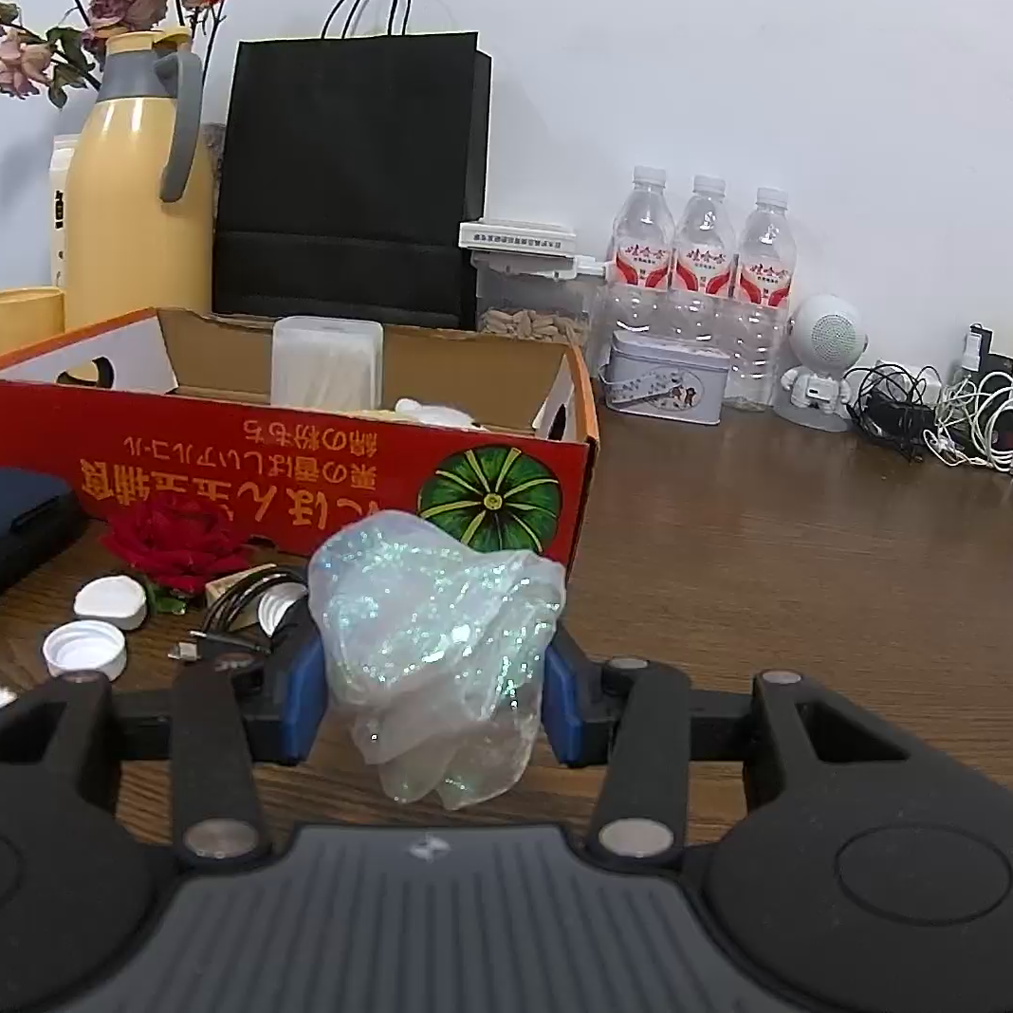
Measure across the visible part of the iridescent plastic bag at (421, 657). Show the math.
True size ≈ 5.3 cm
Edge pixels: (393, 798), (447, 534)
Apparent size = √((447 − 393)² + (798 − 534)²) = 269 px
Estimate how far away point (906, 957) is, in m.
0.034
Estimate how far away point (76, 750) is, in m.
0.068
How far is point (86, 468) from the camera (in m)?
0.316
